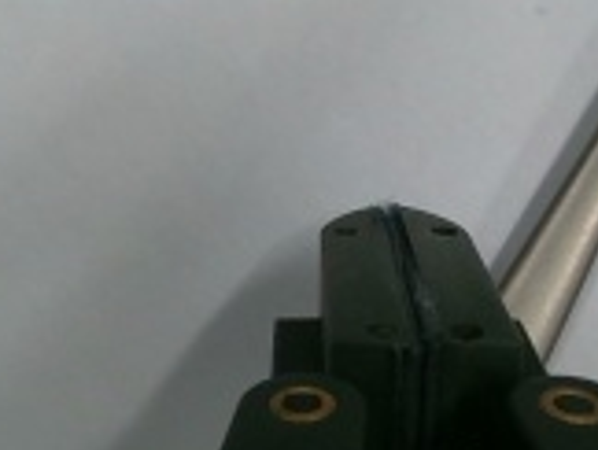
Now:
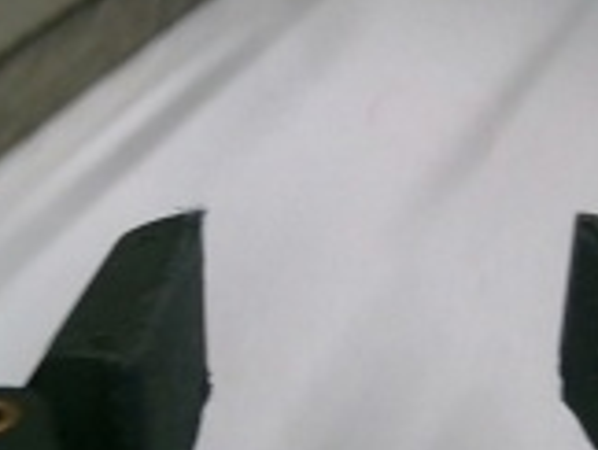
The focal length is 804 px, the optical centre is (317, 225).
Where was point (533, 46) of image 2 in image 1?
out of view
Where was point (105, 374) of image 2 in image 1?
on the gripper
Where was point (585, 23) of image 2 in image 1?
out of view
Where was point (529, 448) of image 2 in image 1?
out of view
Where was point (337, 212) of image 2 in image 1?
out of view
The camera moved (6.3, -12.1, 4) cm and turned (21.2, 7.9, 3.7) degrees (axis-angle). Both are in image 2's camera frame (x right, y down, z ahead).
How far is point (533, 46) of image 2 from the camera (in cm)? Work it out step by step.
Match in image 1: out of view, so can't triangulate
Depth by eye ≈ 29.3 cm
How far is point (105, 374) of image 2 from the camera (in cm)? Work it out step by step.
Match in image 1: it moves with the camera, so can't triangulate
Depth by eye ≈ 6.9 cm
